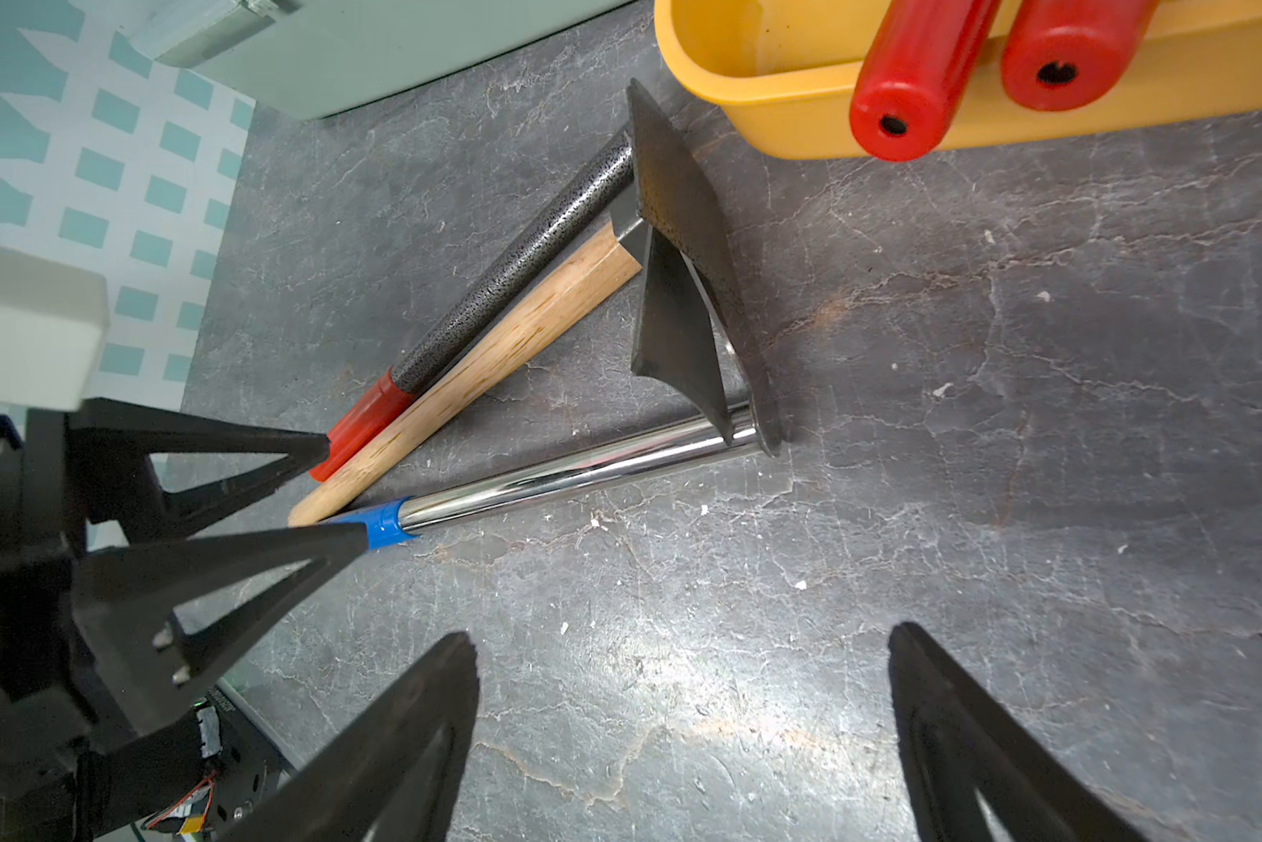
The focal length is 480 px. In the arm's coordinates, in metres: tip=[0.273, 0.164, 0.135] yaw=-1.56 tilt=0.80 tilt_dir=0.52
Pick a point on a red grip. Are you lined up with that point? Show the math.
Red grip: at (1078, 29)
Going straight down, the gripper lands at: (813, 587)
Gap right in the picture ≈ 0.084 m
Gap up in the picture ≈ 0.124 m
Picture right, in the arm's axes = (cos(yaw), sin(yaw)) = (cos(-1.56), sin(-1.56)) = (0.011, -1.000)
Picture up, in the arm's axes = (-sin(yaw), cos(yaw)) = (1.000, 0.011)
Move = gap right * picture right + gap up * picture up = 0.084 * (0.011, -1.000) + 0.124 * (1.000, 0.011) = (0.125, -0.083) m
Target = tip + move = (0.273, 0.164) + (0.125, -0.083) = (0.398, 0.081) m
Length of the move = sqrt(0.125^2 + (-0.083)^2) = 0.150 m
Lined up (within 0.02 m)? 0.150 >= 0.02, so no
